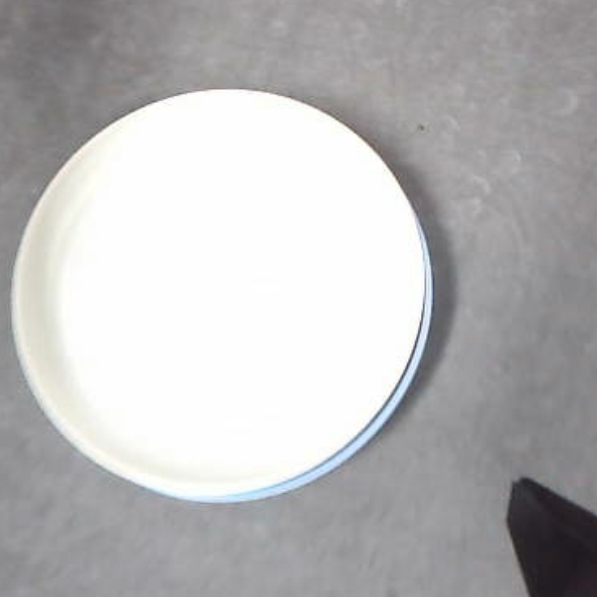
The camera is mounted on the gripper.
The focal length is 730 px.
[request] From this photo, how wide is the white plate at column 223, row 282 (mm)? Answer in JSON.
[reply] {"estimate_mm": 224}
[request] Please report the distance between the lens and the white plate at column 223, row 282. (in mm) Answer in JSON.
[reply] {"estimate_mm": 392}
